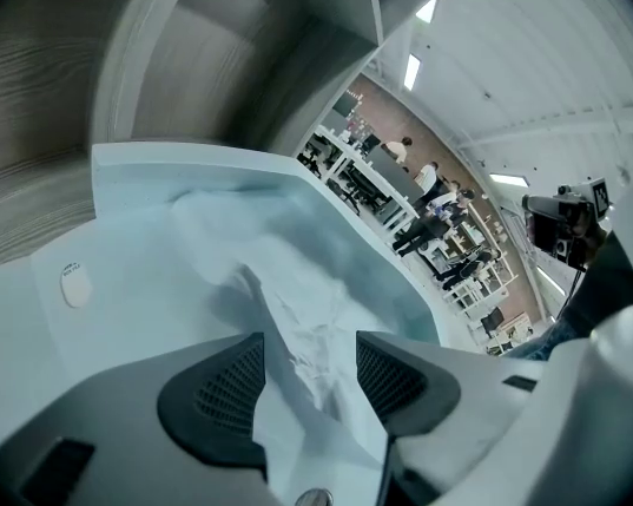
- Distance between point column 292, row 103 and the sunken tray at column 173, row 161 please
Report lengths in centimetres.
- Estimated: 24.7 cm.
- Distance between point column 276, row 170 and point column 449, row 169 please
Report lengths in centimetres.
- Estimated: 563.2 cm.
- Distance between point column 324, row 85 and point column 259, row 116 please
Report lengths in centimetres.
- Estimated: 12.5 cm.
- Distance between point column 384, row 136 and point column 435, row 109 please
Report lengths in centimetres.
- Estimated: 144.0 cm.
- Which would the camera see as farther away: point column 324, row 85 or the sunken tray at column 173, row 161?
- I think point column 324, row 85.
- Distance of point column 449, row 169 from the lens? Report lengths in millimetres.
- It's about 3890 mm away.
